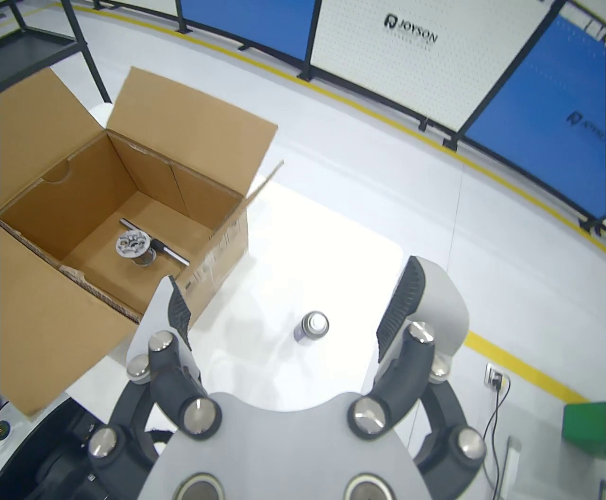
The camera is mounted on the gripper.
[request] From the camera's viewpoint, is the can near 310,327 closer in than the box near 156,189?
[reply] Yes
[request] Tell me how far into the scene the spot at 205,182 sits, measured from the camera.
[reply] Its depth is about 37.8 cm.
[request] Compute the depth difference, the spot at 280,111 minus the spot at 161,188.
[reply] Something like 130.8 cm.
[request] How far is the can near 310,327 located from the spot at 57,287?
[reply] ~32.6 cm
